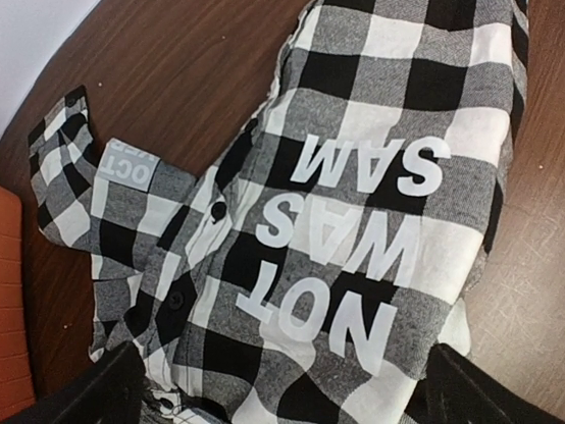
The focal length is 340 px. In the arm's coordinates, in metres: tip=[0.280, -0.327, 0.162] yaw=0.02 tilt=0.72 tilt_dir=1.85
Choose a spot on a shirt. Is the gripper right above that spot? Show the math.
Shirt: pixel (285, 285)
Going straight down, the gripper lands at: (318, 331)
Error right in the image ≈ -0.023 m
Error up in the image ≈ 0.023 m
Image right, in the arm's axes = (cos(yaw), sin(yaw)) = (cos(0.02), sin(0.02)) = (1.000, 0.020)
Image up, in the arm's axes = (-sin(yaw), cos(yaw)) = (-0.020, 1.000)
Move = error right × image right + error up × image up = -0.023 × (1.000, 0.020) + 0.023 × (-0.020, 1.000) = (-0.023, 0.023) m
Goal = tip + move = (0.280, -0.327) + (-0.023, 0.023) = (0.257, -0.304) m
Length of the move = √((-0.023)² + 0.023²) = 0.033 m
Lined up (within 0.02 m)? 0.033 ≥ 0.02, so no
